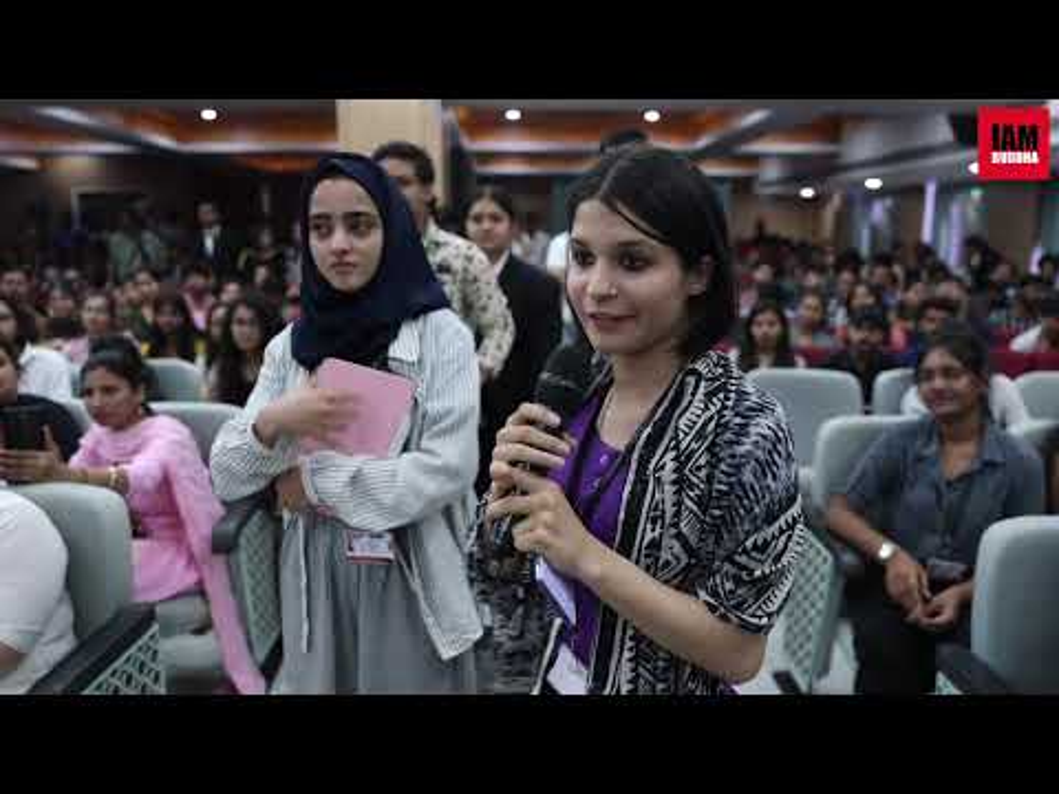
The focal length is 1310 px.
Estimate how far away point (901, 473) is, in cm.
321.5
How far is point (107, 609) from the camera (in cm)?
256.5
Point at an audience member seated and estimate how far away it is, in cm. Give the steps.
Position in the image: (929, 517)
Endpoints: (881, 693), (974, 336)
Size in the image = √((974 - 881)² + (693 - 336)²) = 369 px
Real size ≈ 88.1 cm
Depth = focal length × real size / size in the image = 1310 × 88.1 / 369 = 312.8 cm
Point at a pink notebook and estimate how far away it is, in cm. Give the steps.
Position in the image: (369, 409)
Endpoints: (362, 367), (369, 455)
Size in the image = √((369 - 362)² + (455 - 367)²) = 88 px
Real size ≈ 14.6 cm
Depth = focal length × real size / size in the image = 1310 × 14.6 / 88 = 217.3 cm
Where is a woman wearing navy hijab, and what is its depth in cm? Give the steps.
Position in the image: (365, 503)
Endpoints: (351, 155), (378, 689)
Size in the image = √((378 - 351)² + (689 - 155)²) = 535 px
Real size ≈ 92.8 cm
Depth = focal length × real size / size in the image = 1310 × 92.8 / 535 = 227.2 cm
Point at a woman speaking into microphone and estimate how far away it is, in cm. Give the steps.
Position in the image: (651, 455)
Endpoints: (647, 146), (656, 693)
Size in the image = √((656 - 647)² + (693 - 146)²) = 547 px
Real size ≈ 67.0 cm
Depth = focal length × real size / size in the image = 1310 × 67.0 / 547 = 160.5 cm
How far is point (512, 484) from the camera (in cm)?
160.9
